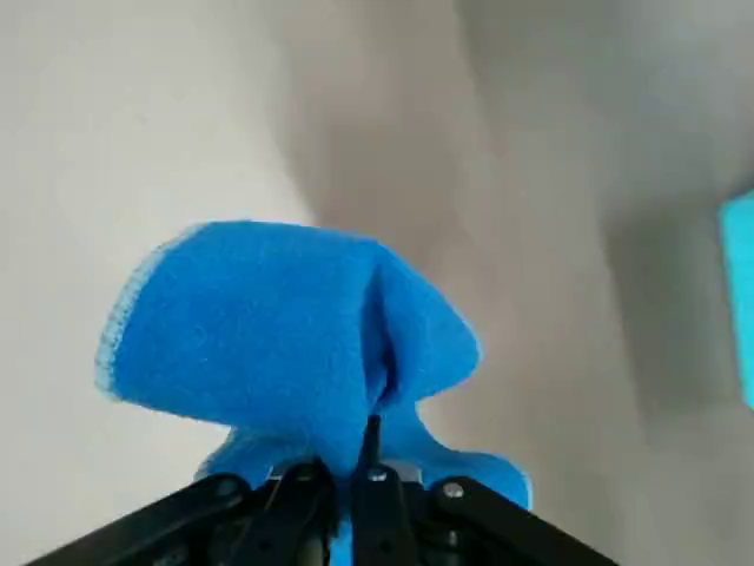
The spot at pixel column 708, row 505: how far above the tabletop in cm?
0.0
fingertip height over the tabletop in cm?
23.3
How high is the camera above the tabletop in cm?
36.9
